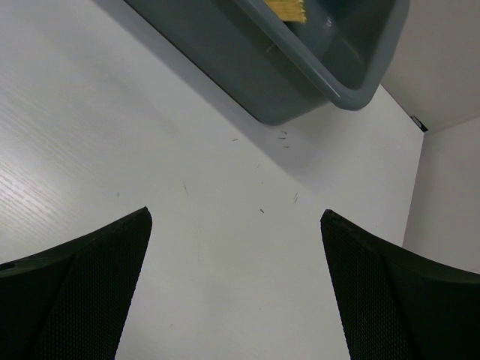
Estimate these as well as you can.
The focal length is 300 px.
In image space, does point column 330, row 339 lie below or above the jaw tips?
Below
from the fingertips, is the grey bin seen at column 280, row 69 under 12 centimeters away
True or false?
False
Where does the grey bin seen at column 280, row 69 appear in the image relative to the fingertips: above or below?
Above
